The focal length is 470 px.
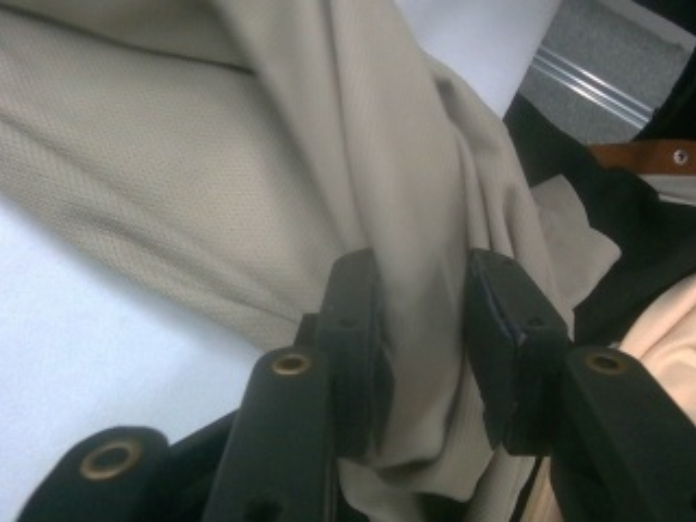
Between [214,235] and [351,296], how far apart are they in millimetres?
37

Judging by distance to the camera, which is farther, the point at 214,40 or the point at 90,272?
the point at 214,40

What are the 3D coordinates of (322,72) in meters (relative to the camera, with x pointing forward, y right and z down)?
(0.104, -0.005, -0.041)

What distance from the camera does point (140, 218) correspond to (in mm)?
99

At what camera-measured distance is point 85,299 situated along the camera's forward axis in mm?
95

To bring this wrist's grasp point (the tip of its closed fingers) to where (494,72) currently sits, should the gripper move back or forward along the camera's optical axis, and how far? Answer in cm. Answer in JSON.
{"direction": "forward", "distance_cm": 4.9}

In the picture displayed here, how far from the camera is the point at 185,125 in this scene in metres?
0.116

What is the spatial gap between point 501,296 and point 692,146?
0.339 meters

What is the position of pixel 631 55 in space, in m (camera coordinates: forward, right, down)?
(1.186, 0.744, -0.539)

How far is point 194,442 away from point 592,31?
56.73 inches

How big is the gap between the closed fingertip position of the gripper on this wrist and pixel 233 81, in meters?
0.072

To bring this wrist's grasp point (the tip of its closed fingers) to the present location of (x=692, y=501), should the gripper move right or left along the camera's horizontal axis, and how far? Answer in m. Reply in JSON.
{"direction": "right", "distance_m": 0.017}

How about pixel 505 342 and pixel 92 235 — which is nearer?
pixel 505 342

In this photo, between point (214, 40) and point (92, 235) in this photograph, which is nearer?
point (92, 235)

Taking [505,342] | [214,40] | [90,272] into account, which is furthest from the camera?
[214,40]

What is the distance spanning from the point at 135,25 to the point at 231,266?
0.062 metres

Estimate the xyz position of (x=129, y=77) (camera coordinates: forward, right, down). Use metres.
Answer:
(0.116, -0.052, -0.044)

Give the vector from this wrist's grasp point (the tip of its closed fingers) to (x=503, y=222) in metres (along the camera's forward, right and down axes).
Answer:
(0.011, 0.025, -0.018)

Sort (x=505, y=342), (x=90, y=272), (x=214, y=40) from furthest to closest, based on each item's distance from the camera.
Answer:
(x=214, y=40), (x=90, y=272), (x=505, y=342)

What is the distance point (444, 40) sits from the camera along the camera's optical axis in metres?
0.162

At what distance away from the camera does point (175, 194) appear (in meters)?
0.104

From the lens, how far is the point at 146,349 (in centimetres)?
10.0

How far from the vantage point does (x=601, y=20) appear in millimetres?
1206

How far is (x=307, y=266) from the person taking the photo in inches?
4.28

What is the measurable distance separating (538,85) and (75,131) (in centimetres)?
116.5

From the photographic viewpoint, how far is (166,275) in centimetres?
9.9

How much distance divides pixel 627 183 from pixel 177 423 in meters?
0.258
